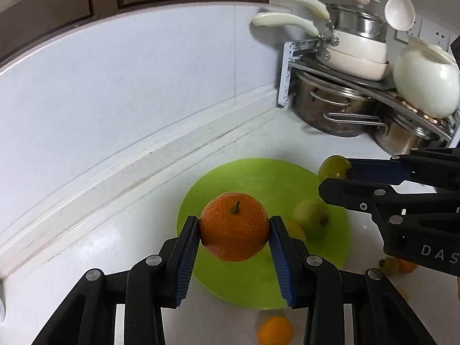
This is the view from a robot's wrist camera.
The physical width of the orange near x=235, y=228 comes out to 3.7 cm.
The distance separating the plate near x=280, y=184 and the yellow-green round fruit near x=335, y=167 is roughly 16.9 cm.
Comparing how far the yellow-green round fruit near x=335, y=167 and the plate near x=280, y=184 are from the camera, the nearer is the yellow-green round fruit.
